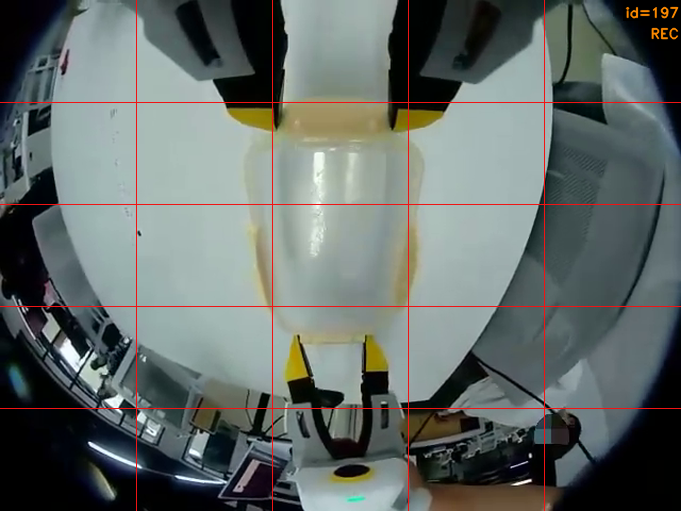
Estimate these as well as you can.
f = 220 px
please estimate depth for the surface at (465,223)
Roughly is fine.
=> 224 mm, roughly.
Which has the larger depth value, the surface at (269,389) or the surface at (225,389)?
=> The surface at (225,389) is further.
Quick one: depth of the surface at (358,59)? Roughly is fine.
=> 155 mm, roughly.
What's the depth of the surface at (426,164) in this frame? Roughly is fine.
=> Looks like 199 mm.
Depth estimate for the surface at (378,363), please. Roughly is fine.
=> I'd say 182 mm.
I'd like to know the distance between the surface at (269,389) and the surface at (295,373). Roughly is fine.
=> The distance is about 441 mm.
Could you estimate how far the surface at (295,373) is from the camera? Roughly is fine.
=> It's about 172 mm away.
